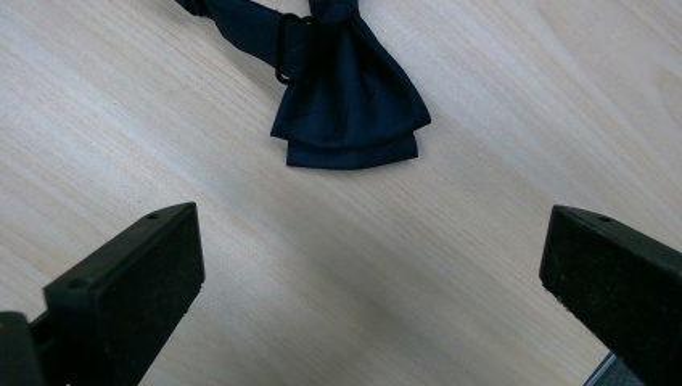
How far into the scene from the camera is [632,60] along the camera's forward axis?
0.458 ft

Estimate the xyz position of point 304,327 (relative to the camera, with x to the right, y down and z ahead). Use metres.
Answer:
(-0.015, 0.056, 0.147)

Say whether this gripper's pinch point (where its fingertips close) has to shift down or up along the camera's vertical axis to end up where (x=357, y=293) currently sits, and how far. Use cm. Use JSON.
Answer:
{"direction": "down", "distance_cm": 3.3}

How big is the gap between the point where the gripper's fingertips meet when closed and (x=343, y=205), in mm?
30

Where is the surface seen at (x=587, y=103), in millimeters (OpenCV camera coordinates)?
(101, -37, 141)

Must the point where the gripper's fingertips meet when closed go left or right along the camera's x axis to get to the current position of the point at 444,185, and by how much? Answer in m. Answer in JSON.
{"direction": "right", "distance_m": 0.034}

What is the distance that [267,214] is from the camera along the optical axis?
140 millimetres

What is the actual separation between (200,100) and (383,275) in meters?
0.101

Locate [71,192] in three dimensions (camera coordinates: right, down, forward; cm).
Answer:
(-10.5, -0.1, 13.6)

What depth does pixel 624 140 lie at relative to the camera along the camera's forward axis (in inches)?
5.64

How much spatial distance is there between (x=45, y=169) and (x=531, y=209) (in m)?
0.195

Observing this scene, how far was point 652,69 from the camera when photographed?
14.0 centimetres

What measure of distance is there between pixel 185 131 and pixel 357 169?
6.9 centimetres

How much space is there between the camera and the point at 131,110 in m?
0.134

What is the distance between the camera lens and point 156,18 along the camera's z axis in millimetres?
130

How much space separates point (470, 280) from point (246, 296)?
9.4 centimetres

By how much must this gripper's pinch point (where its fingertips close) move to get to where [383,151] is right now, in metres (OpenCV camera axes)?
(0.008, -0.024, 0.022)

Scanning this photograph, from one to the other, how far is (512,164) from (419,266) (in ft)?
0.185

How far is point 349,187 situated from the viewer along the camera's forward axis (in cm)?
14.1

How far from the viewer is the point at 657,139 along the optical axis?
0.472 feet

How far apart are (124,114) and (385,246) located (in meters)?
0.115

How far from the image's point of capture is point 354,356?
149mm
